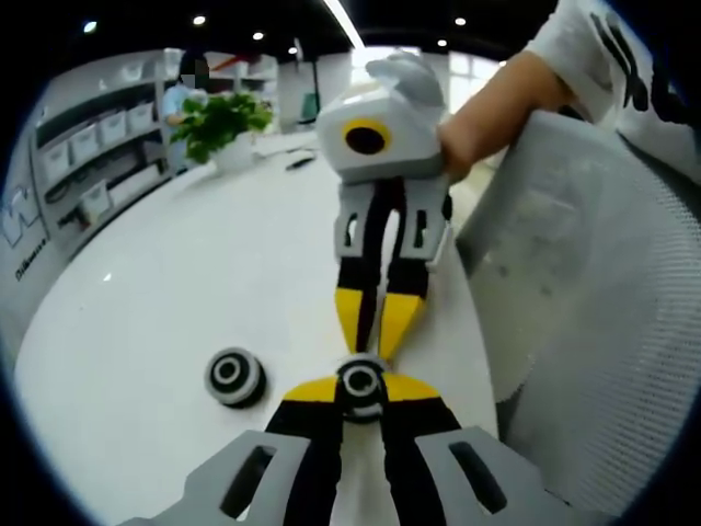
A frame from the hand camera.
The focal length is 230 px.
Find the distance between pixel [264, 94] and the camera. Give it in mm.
3081

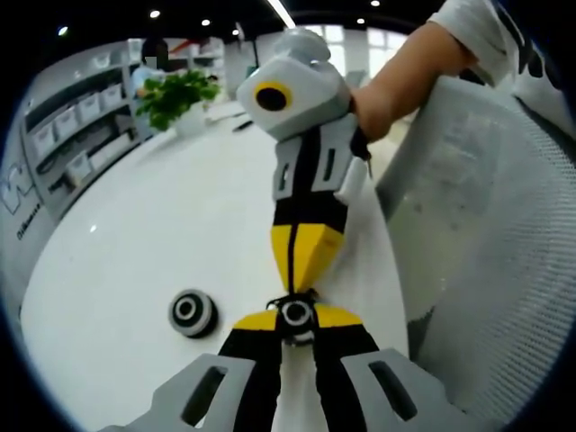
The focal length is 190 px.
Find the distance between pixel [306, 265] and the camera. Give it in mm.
118

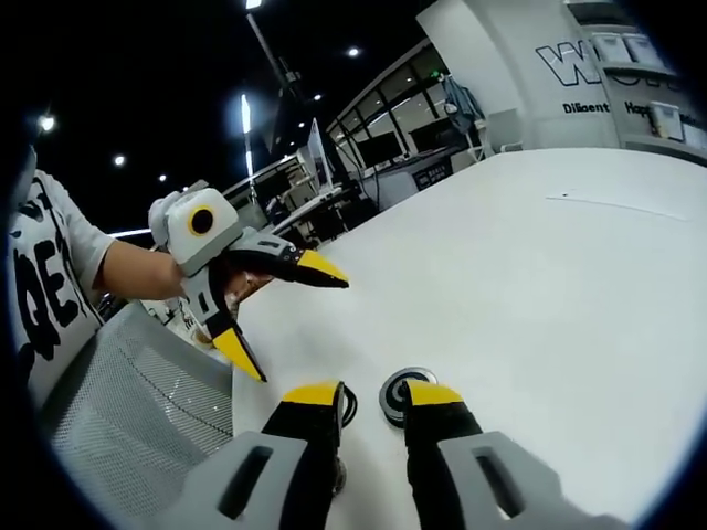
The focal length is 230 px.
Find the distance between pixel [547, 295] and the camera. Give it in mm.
164

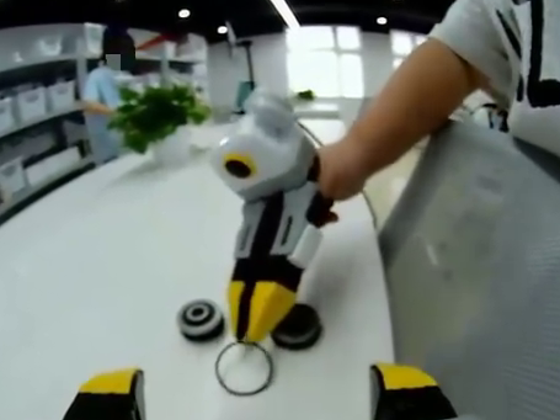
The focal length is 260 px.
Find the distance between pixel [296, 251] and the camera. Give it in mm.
190

